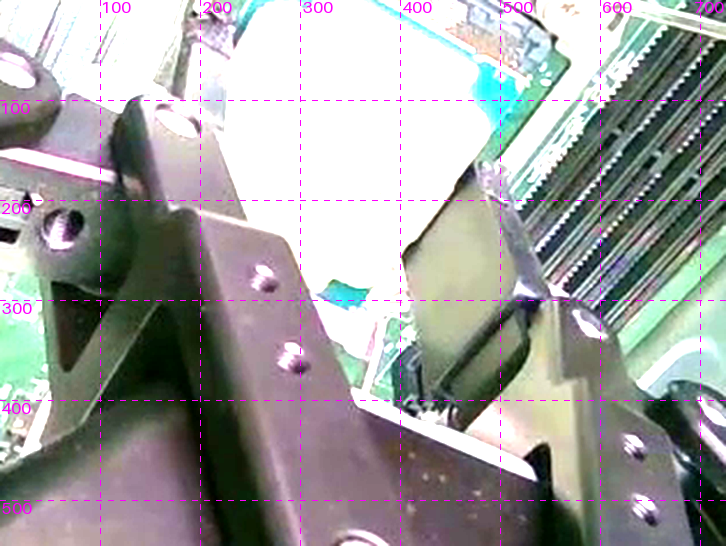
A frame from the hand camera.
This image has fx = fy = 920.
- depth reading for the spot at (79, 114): 11.6 centimetres
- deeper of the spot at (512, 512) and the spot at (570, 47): the spot at (570, 47)
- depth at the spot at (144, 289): 9.6 centimetres
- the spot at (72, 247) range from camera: 11.1 centimetres
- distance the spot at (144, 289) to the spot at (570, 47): 10.9 centimetres
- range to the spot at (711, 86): 18.0 centimetres
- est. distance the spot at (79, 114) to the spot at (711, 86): 12.3 centimetres
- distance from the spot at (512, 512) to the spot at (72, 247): 6.0 centimetres
